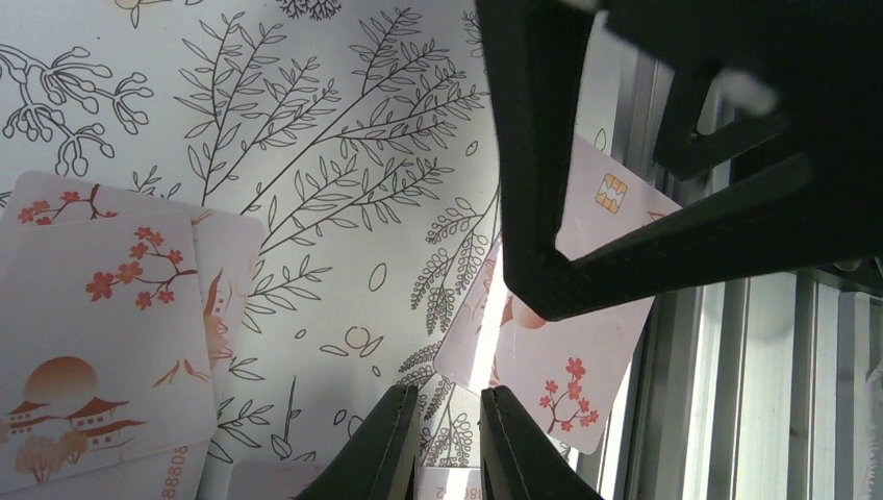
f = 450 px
What is the Euclidean distance from the gripper fingertips to the pale VIP card at (99, 299)? Give it in m. A rough figure will do. 0.08
